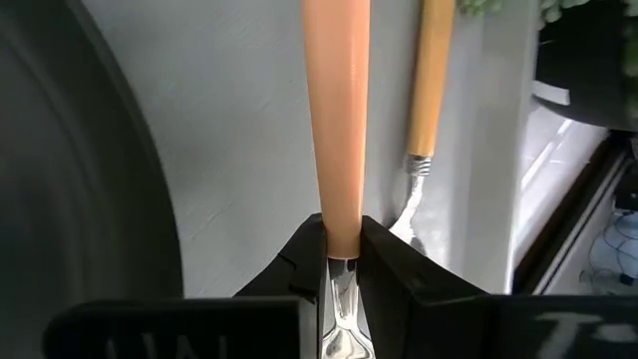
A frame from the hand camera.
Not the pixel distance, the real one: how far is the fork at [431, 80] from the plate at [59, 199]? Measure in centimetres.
Around 14.9 cm, point to point.

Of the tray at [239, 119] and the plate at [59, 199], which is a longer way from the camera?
The tray is further.

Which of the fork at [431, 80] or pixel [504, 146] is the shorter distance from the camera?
The fork at [431, 80] is closer.

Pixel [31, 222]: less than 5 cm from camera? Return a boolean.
False

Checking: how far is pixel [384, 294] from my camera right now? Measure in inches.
I'd estimate 2.9 in.

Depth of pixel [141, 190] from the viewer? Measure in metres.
Approximately 0.103 m.

